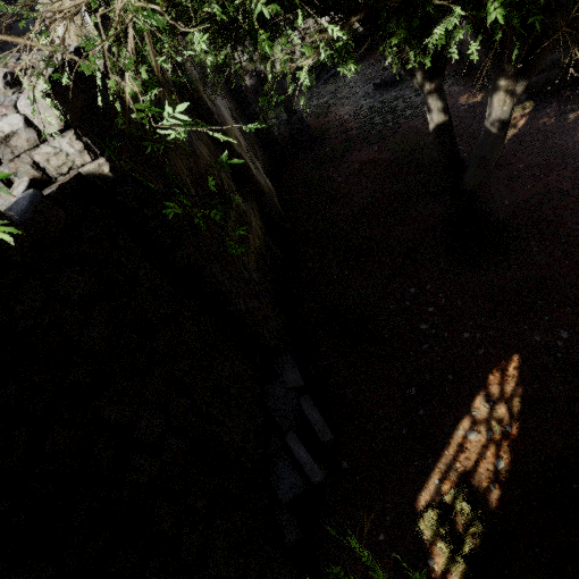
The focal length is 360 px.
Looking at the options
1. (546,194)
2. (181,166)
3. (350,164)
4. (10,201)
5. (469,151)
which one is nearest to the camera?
(10,201)

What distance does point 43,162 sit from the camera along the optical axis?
3776 millimetres

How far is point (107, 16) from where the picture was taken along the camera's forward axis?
547 cm

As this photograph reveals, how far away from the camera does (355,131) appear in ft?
44.0

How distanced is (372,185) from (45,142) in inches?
355

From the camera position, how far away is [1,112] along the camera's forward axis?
3.35 metres

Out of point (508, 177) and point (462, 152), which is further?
point (462, 152)

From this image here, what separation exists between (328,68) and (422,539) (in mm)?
19777

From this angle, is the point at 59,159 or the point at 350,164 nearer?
the point at 59,159

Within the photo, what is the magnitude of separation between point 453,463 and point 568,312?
327cm

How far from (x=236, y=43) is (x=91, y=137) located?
104 inches

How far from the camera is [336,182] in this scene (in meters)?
11.9

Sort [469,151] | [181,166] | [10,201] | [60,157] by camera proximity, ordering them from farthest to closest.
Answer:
[469,151], [181,166], [60,157], [10,201]

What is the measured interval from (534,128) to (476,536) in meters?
9.56

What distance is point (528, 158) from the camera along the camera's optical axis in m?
8.74

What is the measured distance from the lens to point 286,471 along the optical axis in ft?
18.9

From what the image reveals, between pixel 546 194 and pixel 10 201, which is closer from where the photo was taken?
pixel 10 201

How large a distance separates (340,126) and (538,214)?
8805 mm

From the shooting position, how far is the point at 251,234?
848 cm

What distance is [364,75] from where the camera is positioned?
641 inches

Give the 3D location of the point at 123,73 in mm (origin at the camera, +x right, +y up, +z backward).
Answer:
(-2504, 3270, -5269)

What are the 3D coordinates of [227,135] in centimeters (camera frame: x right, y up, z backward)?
(-150, 376, -858)

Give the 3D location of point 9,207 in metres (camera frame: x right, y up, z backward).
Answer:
(-2.46, 0.73, -3.19)
